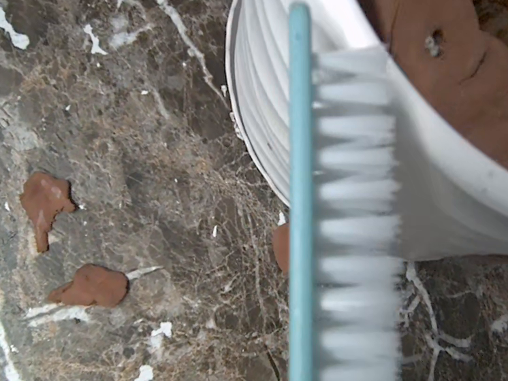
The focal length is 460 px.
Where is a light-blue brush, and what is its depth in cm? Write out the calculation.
Position in the image: (347, 270)
Opposite edges: (289, 285), (396, 285)
Apparent size = 396 - 289 = 107 px
Actual size ≈ 2.0 cm
Distance = focal length · actual size / apparent size = 460 · 2.0 / 107 = 8.6 cm
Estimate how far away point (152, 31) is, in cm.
27.2
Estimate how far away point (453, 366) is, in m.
0.290
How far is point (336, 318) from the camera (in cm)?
8.2
